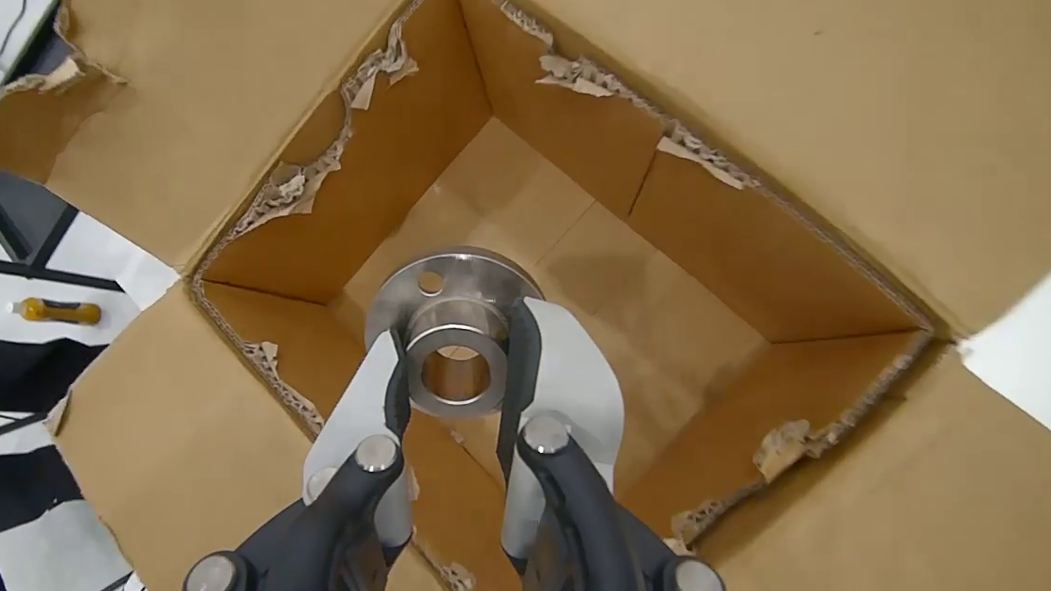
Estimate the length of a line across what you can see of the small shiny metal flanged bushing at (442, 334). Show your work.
Real size ≈ 4.8 cm
Opposite edges: (415, 406), (476, 249)
Size in the image = √((476 - 415)² + (406 - 249)²) = 168 px
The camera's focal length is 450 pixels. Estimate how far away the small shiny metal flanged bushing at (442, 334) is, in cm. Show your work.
Distance from the camera = focal length × real size / size in the image = 450 × 4.8 / 168 = 12.9 cm
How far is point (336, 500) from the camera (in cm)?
7.9
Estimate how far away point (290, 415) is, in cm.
24.2
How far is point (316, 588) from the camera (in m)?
0.066
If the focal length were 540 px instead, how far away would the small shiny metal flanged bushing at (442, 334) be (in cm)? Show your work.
Distance from the camera = focal length × real size / size in the image = 540 × 4.8 / 168 = 15.4 cm
